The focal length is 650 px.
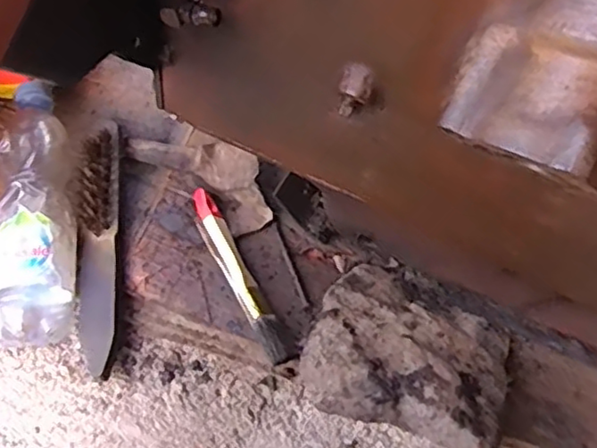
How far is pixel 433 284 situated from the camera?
54.9 centimetres

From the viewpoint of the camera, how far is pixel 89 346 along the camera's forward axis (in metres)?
0.510

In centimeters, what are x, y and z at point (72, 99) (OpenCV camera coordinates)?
(-22.4, -12.4, 62.2)

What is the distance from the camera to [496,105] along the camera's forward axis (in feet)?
0.985

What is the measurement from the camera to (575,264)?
0.421m

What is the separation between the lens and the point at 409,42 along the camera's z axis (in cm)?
34.4

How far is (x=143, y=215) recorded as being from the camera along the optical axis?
1.889ft

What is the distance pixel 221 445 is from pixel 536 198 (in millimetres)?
329

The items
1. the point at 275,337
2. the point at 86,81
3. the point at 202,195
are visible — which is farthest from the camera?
the point at 86,81

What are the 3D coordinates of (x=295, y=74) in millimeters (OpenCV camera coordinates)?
(-2, -91, 395)

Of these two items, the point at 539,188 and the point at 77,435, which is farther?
the point at 77,435

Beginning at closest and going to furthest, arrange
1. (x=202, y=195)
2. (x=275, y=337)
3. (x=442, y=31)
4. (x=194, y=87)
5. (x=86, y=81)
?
(x=442, y=31), (x=194, y=87), (x=275, y=337), (x=202, y=195), (x=86, y=81)

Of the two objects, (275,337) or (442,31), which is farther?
(275,337)

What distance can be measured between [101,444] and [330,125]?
336 mm

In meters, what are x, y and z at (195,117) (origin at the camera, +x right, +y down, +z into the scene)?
(-0.075, -0.078, 0.467)

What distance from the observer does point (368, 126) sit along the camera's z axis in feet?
1.300

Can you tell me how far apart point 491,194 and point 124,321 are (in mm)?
316

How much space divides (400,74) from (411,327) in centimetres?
21.2

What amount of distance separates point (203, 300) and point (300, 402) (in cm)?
11.6

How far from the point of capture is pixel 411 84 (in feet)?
1.191

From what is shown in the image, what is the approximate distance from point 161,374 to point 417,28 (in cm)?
34.3

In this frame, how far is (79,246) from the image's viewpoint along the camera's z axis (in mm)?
544
